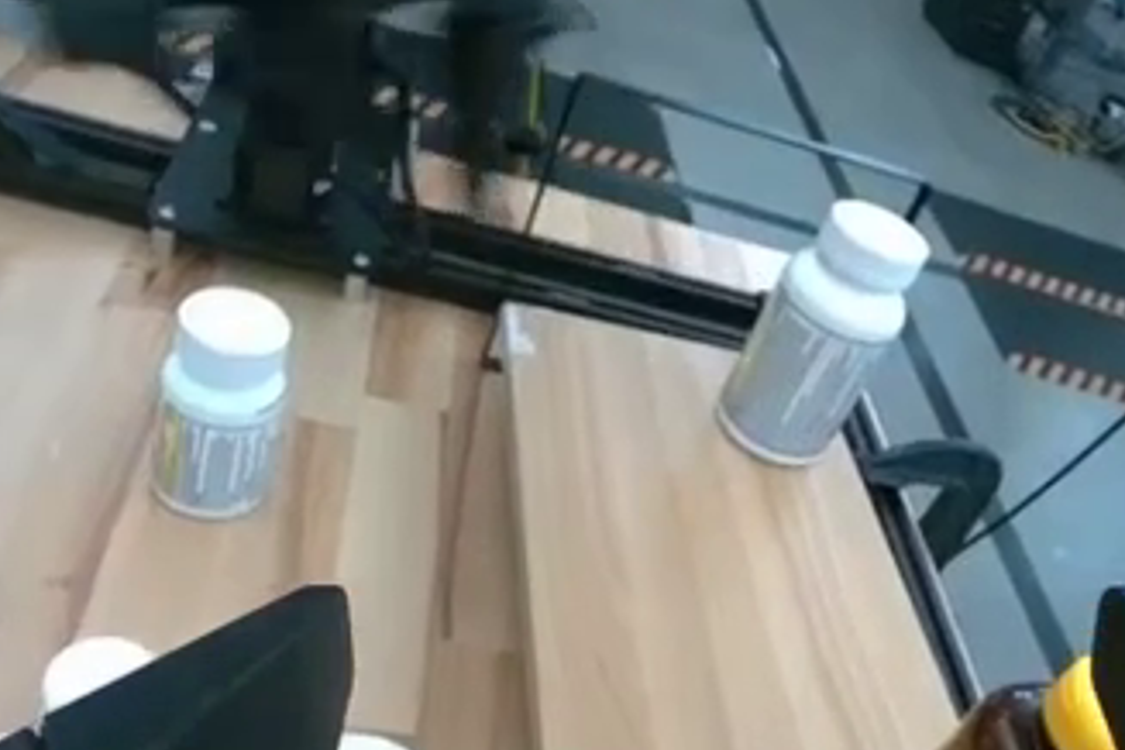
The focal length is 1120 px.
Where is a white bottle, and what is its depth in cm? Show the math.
Pixel: (834, 311)
Opposite edges: (751, 452), (895, 213)
Span in pixels = √((895 - 751)² + (452 - 213)²) = 279 px
Physical span ≈ 14.1 cm
Distance from the camera = focal length · physical span / span in pixels = 1120 · 14.1 / 279 = 56.6 cm
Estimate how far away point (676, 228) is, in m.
0.851
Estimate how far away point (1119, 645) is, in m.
0.104
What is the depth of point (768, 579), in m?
0.528
